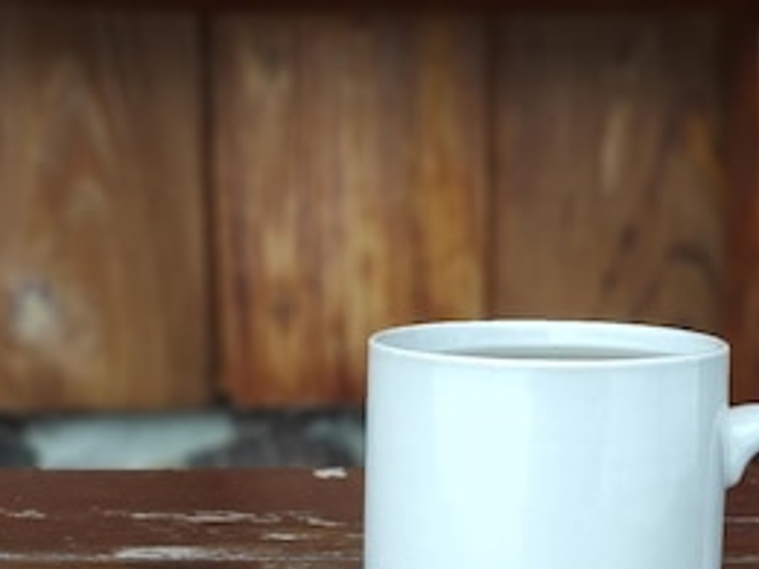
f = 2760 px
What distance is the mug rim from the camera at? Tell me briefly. Maybe 665 mm.
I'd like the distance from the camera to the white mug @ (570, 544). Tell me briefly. Depth: 599 mm.
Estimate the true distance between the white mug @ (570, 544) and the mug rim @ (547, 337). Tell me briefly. Looks like 83 mm.
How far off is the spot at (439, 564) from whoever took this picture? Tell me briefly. 611 mm or so.
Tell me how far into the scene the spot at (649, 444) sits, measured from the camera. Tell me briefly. Somewhere near 599 mm.
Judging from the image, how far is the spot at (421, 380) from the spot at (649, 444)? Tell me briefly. Around 52 mm.
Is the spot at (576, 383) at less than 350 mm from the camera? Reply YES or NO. NO
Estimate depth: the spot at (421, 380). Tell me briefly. 609 mm, roughly.
